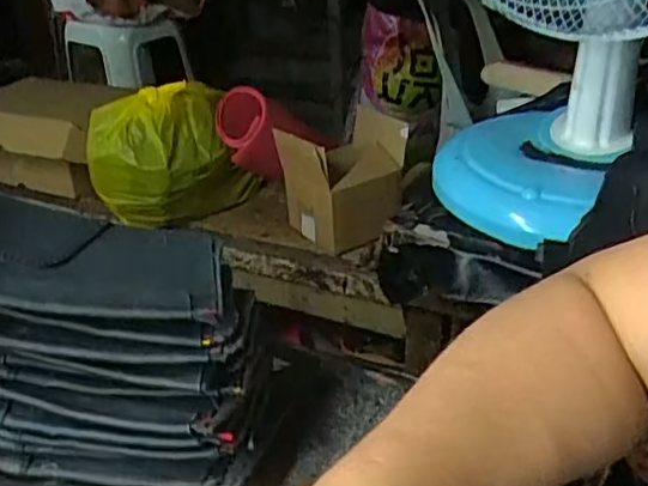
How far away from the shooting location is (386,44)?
192.8 centimetres

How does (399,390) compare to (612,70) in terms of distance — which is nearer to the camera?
(399,390)

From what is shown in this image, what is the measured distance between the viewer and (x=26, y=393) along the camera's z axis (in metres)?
0.35

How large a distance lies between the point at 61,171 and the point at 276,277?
1.461 feet

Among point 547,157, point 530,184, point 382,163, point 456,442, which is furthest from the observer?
point 382,163

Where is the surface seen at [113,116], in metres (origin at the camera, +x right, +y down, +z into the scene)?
(-0.320, -0.191, 1.052)

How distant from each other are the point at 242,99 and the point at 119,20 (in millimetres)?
1113

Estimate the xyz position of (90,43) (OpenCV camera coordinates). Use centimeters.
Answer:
(-72.5, -61.9, 215.6)

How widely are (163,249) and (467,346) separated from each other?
6.47 inches

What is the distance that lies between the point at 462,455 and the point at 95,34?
82.87 inches

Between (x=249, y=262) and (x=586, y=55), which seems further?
(x=249, y=262)

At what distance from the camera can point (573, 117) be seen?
2.478 ft

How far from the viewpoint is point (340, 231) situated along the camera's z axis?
1012 millimetres

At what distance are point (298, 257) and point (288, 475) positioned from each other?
717 millimetres

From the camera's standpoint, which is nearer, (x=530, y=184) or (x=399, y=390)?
(x=399, y=390)

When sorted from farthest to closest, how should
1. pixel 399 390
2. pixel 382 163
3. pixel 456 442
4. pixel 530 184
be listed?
pixel 382 163
pixel 530 184
pixel 399 390
pixel 456 442

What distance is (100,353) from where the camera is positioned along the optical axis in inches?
12.85

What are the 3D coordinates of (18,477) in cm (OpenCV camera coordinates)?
(-15.8, 12.1, 35.6)

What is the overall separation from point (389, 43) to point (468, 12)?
0.813 feet

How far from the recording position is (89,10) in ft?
6.60

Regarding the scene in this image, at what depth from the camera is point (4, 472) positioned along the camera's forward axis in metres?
0.36

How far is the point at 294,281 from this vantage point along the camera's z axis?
1058 millimetres

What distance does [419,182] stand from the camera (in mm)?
1275
